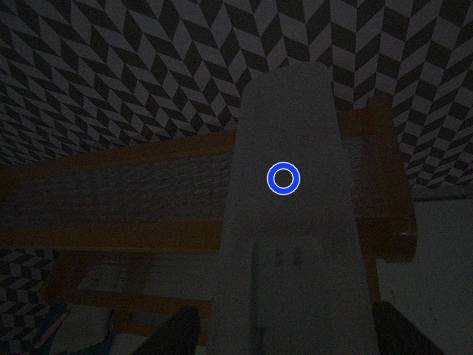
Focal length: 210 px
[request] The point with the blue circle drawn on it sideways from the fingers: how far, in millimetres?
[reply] right by 4
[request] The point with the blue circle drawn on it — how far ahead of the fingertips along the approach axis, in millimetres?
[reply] 48
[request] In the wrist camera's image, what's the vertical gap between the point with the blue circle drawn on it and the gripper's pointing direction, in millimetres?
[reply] up by 41
